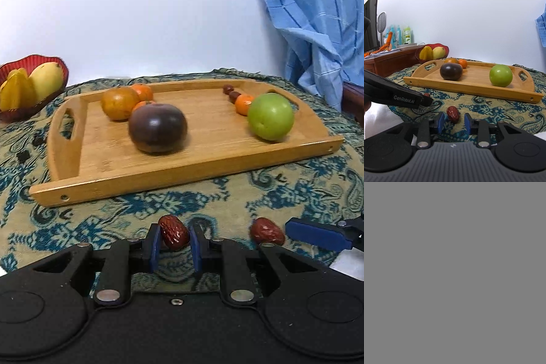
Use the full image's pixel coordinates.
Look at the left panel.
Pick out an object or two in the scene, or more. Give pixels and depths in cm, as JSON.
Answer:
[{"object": "tray", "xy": [104, 183], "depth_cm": 19.0}, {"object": "brownish-orange fruit", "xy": [120, 103], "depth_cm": 28.3}, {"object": "dark purple fruit", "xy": [158, 128], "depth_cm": 22.0}, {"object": "green apple", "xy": [271, 121], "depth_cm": 24.2}]

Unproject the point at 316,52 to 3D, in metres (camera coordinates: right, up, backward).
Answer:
(0.427, 0.402, -0.542)

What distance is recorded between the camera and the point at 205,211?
20.3 centimetres

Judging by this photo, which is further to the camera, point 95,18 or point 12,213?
point 95,18

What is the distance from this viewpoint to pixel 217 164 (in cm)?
21.7

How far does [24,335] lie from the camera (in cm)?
3.6

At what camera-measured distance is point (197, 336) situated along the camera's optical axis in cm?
4.6

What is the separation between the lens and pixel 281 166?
0.251 meters

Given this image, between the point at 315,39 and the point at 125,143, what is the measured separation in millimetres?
651

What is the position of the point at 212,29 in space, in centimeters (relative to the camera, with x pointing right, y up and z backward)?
(10.4, 49.9, -62.4)

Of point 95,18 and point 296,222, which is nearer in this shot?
point 296,222

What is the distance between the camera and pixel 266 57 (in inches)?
28.72

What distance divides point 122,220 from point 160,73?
0.619 meters

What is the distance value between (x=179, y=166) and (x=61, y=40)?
0.629 meters

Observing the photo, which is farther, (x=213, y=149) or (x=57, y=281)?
(x=213, y=149)

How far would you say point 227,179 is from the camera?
9.16 inches

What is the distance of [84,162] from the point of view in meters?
0.234

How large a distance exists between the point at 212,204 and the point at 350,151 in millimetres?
262
